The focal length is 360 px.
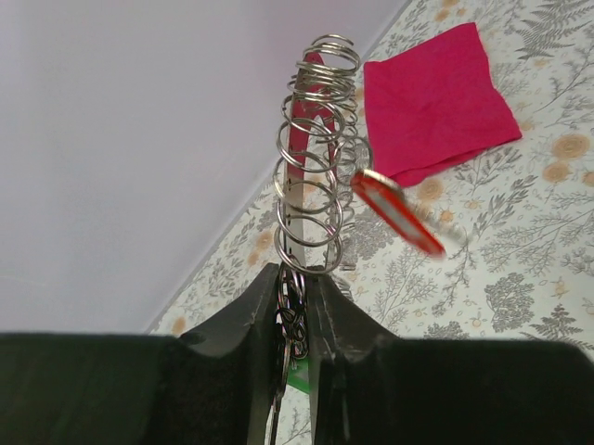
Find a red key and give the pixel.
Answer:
[398,213]

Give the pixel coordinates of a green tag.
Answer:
(299,375)

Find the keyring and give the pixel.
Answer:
[316, 158]

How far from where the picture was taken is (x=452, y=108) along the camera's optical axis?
1.883 feet

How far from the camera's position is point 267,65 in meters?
0.705

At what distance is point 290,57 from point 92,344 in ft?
2.545

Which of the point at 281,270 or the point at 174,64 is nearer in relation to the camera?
the point at 281,270

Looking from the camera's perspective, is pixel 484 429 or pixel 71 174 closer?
pixel 484 429

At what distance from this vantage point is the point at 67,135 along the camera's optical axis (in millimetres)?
574

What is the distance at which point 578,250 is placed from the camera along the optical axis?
16.12 inches

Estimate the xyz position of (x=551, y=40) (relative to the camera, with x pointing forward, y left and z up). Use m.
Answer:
(0.547, -0.387, 0.287)

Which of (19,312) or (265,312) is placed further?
(19,312)

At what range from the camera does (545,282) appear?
414 mm

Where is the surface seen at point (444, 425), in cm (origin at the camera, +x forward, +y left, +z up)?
(2.9, -1.2, -1.6)

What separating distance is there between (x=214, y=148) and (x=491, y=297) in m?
0.553

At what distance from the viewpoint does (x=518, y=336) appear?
1.336ft

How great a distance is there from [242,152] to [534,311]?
0.584 meters

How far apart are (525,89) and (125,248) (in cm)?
75.2

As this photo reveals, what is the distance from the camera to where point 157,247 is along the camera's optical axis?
754 mm

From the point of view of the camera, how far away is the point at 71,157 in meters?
0.590
